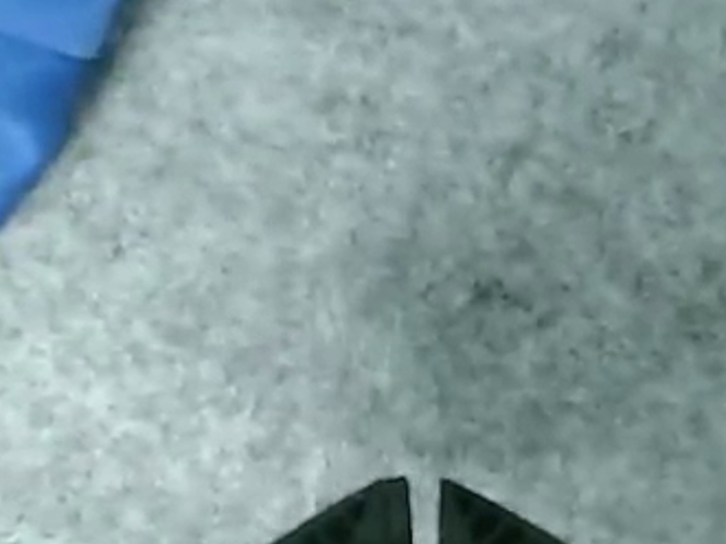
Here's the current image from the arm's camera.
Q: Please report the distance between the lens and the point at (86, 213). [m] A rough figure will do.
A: 0.13 meters
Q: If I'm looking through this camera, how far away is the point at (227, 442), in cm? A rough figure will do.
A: 13 centimeters
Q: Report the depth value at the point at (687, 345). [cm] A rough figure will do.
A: 13 centimeters
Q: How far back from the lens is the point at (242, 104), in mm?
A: 127 millimeters
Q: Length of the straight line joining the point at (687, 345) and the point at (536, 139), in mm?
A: 35 millimeters
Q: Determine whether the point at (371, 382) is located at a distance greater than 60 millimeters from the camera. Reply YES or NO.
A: YES
